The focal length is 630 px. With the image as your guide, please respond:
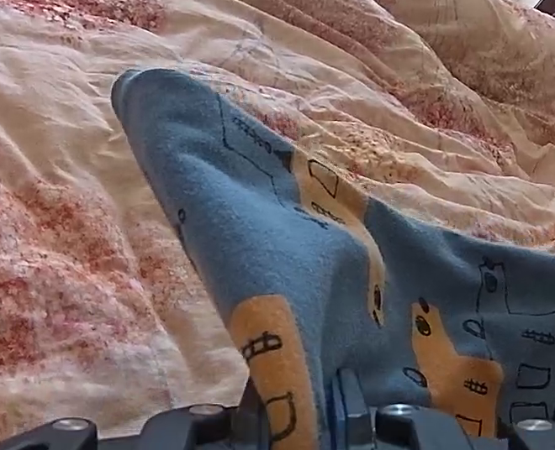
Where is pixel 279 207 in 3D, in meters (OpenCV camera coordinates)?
(0.001, -0.004, 0.158)

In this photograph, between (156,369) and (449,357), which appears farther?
(156,369)

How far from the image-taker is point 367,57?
726 millimetres

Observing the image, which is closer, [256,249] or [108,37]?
[256,249]

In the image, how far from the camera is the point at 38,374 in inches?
9.29

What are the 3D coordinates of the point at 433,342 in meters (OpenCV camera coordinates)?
(0.047, 0.035, 0.182)

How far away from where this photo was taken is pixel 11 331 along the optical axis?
24.0 centimetres

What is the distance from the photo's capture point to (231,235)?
141 mm

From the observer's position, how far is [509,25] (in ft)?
3.122

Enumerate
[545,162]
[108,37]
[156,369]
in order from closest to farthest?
[156,369] → [108,37] → [545,162]

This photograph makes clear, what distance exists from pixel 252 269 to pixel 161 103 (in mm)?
60

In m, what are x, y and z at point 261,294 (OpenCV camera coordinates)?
(-0.003, 0.015, 0.131)

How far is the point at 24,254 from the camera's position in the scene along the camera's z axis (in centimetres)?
27.2

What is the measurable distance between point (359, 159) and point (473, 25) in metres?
0.536

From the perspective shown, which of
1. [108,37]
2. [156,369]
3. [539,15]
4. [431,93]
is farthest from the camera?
[539,15]

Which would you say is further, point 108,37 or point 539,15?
point 539,15

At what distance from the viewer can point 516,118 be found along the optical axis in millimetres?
939

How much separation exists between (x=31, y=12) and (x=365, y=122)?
0.328 metres

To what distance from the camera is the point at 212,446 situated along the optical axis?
0.330 feet

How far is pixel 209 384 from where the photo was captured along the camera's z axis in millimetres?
281

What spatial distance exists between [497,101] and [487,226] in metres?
0.512

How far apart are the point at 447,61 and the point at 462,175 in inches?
15.35
